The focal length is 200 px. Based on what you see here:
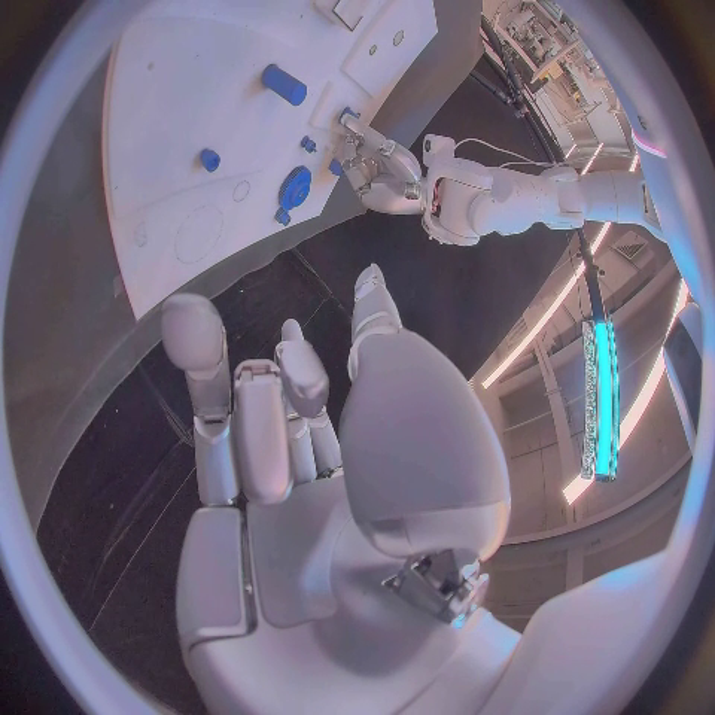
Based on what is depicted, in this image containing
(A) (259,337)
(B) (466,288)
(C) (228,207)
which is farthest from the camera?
(B) (466,288)

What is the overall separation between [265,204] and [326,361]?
66.2 cm

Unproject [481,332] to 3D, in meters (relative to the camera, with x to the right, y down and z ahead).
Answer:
(0.803, -0.120, 1.083)

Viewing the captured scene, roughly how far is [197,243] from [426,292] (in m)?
1.079

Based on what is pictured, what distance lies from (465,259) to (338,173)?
3.093 feet

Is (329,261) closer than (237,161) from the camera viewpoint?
No

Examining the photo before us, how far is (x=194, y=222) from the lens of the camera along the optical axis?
0.496 feet

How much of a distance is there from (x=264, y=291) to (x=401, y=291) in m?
0.708

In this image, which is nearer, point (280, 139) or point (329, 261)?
point (280, 139)

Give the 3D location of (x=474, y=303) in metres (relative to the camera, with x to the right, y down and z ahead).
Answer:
(0.721, -0.254, 1.034)

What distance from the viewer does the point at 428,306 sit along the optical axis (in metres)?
1.080

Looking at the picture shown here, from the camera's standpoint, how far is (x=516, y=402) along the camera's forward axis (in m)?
2.404

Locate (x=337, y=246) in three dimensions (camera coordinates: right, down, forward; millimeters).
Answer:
(-75, -473, 1010)

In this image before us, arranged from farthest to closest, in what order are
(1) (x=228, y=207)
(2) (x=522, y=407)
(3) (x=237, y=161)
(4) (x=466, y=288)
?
1. (2) (x=522, y=407)
2. (4) (x=466, y=288)
3. (1) (x=228, y=207)
4. (3) (x=237, y=161)

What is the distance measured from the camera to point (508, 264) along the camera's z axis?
3.038 ft

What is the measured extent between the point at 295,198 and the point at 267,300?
1.917 ft

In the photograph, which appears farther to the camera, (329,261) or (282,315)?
(329,261)

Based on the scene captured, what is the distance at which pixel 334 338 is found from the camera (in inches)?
36.61

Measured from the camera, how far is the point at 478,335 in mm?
1093

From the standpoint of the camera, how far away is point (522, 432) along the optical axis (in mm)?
2200

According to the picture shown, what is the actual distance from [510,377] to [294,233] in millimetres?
3399

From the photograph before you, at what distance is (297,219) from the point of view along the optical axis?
0.353 m

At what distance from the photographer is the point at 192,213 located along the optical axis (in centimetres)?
14.2
